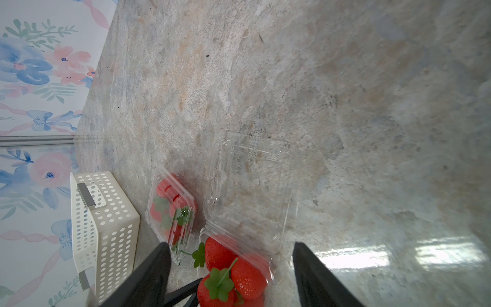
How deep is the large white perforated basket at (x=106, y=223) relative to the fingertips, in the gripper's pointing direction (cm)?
About 18.5 cm along the axis.

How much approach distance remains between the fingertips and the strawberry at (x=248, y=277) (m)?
Still 0.043 m.

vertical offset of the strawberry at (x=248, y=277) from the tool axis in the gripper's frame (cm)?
It's 9.8 cm down in the gripper's frame.

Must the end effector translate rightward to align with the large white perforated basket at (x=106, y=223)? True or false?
false

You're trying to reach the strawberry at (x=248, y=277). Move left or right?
Looks like right.

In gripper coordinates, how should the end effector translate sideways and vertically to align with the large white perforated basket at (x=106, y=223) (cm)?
Move 25.7 cm left and 18.2 cm down.

